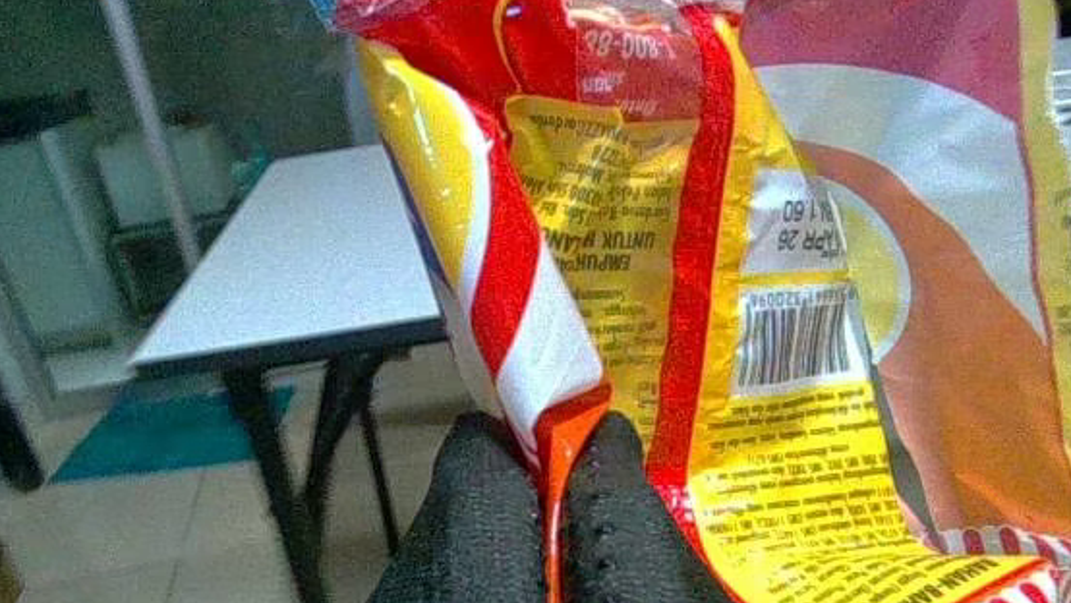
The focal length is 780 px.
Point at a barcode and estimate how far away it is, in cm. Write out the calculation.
Position in the image: (795, 339)
Opposite edges: (786, 292), (796, 384)
Apparent size = sqrt((796 - 786)^2 + (384 - 292)^2) = 93 px
Physical size ≈ 1.6 cm
Distance from the camera = focal length * physical size / apparent size = 780 * 1.6 / 93 = 13.4 cm
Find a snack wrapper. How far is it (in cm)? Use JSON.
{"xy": [636, 246], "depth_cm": 12.1}
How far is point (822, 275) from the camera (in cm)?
13.2
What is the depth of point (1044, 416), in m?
0.129
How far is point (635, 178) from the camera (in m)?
0.116
